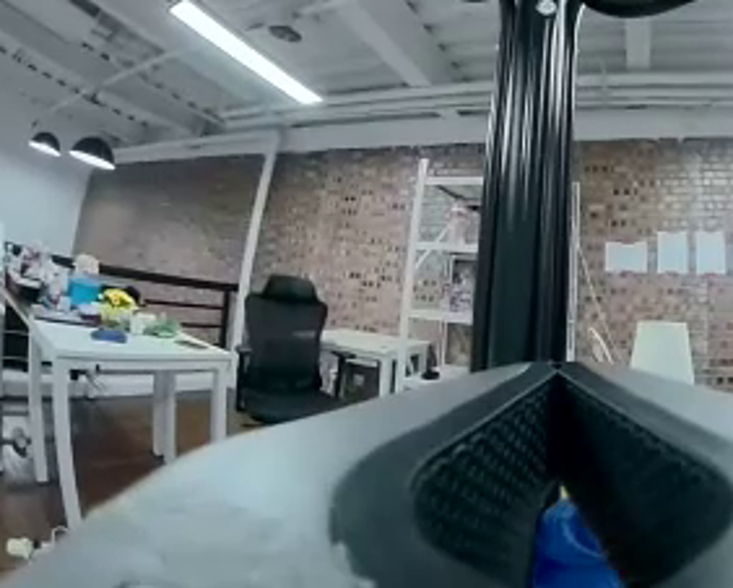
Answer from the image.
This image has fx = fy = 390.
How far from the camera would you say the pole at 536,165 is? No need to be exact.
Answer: 17 centimetres.
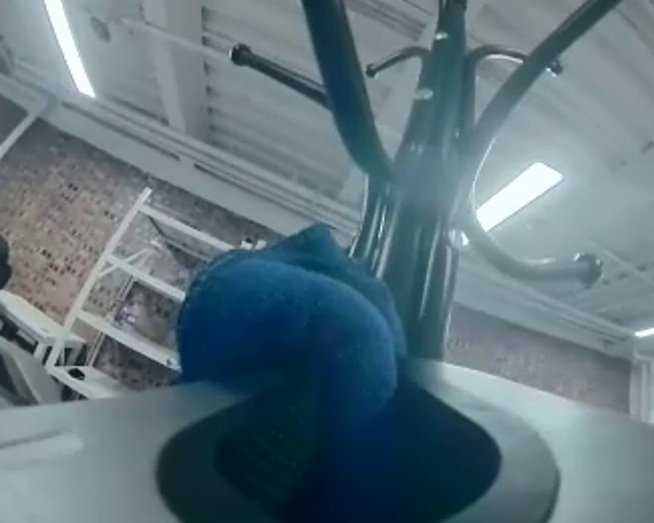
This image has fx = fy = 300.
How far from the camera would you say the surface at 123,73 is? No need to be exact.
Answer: 227 centimetres.
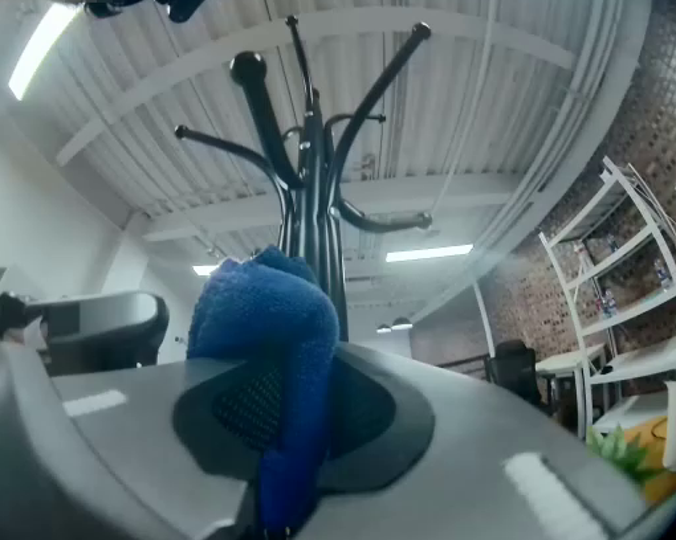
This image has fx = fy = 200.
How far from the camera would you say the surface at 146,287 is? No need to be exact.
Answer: 238 centimetres.
